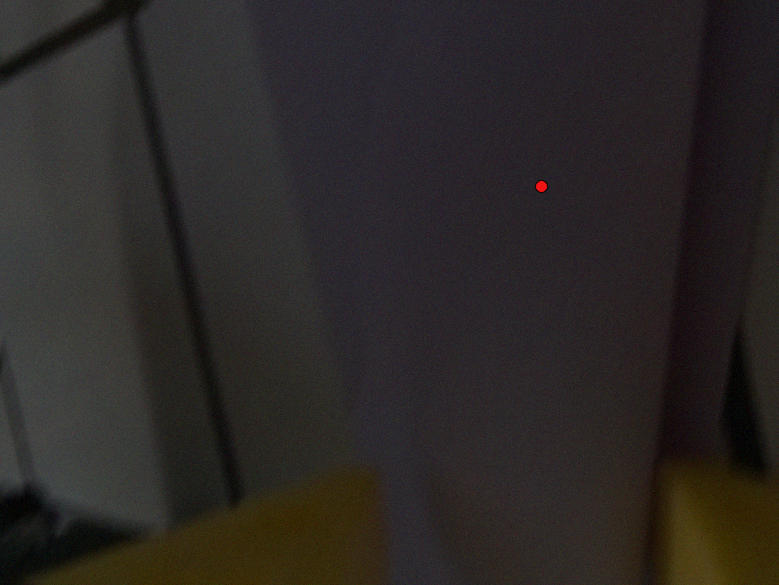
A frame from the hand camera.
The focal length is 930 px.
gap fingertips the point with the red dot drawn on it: 0.033 meters.
